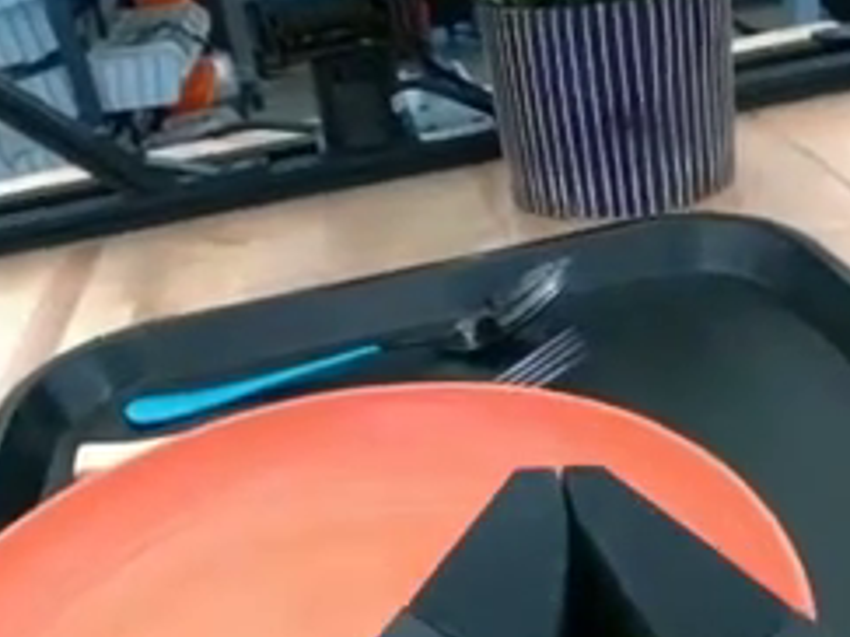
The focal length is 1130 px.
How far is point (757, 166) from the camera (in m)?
0.620
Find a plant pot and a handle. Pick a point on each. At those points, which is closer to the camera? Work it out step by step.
Plant pot: pixel (613, 68), depth ≈ 54.5 cm
Handle: pixel (169, 404), depth ≈ 47.4 cm
Comparison: 47.4 < 54.5
Answer: handle
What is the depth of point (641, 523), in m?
0.090
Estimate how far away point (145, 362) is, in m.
0.499
